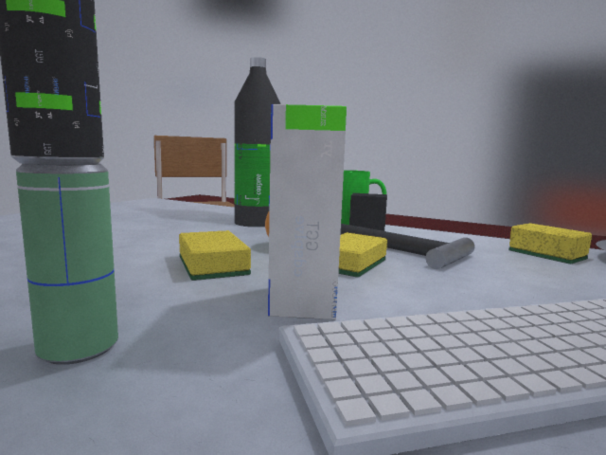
1. how far away is the sponge located at 550,243 from the camera in this shot
Report lengths in centimeters.
Estimated at 58.7 centimeters.
2. The box located at 368,210 is how far from the camera, in centimeters?
I'd estimate 72.6 centimeters.
3. i need the depth for the spot at 491,408
Report lengths in centimeters.
Its depth is about 21.7 centimeters.
4. Which is farther from the spot the photo was taken from, the can located at 68,260 or the spot at 448,411?
Looks like the can located at 68,260.
5. I want to know how far the spot at 419,416 is from the camera. Report lengths in centimeters.
20.8 centimeters from the camera.
6. Looking at this photo, what's the depth of the spot at 266,428, in centimeters?
Roughly 21.6 centimeters.
7. How much distance separates the camera from the spot at 316,171, in centimeters?
I'd estimate 33.2 centimeters.
